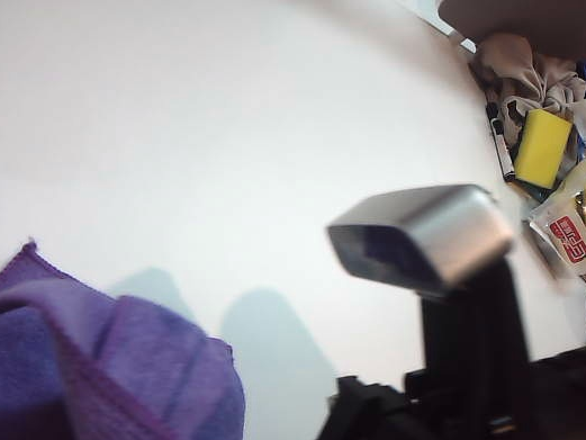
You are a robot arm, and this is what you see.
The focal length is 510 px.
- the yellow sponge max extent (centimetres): 10.5
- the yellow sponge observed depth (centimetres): 76.9
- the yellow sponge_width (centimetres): 7.0
